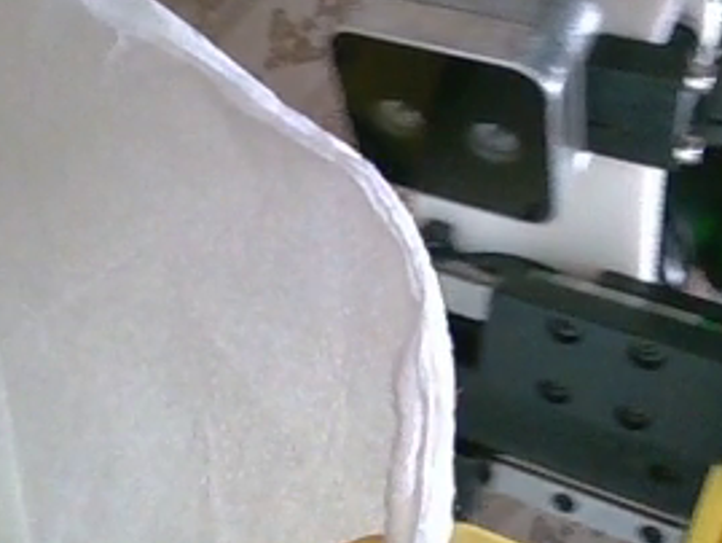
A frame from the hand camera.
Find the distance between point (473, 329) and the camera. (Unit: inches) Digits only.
8.5
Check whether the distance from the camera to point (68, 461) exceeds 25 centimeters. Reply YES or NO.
NO
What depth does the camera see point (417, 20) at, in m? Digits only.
0.169
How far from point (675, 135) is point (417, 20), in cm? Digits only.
4.9
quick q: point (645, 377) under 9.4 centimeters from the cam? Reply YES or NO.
NO
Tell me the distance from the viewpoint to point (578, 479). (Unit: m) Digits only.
0.217
